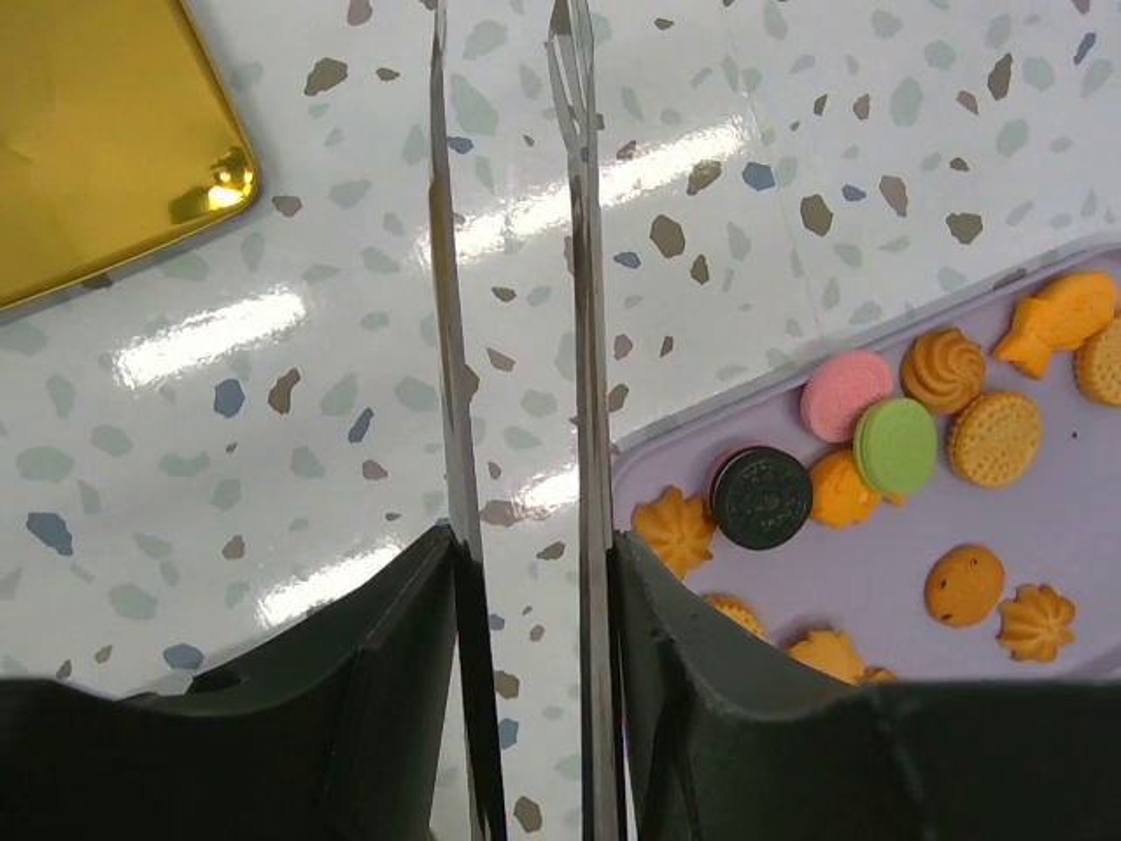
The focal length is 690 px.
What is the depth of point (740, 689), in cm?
6.6
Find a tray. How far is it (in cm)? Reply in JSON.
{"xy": [853, 579], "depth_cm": 33.6}
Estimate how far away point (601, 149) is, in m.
0.288
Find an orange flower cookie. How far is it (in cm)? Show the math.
Position in the image: (675, 526)
Edges: (657, 501), (705, 559)
Size in the image = √((705 − 657)² + (559 − 501)²) = 75 px
Real size ≈ 3.6 cm
Depth = focal length × real size / size in the image = 690 × 3.6 / 75 = 33.1 cm
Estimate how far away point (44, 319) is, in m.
0.262
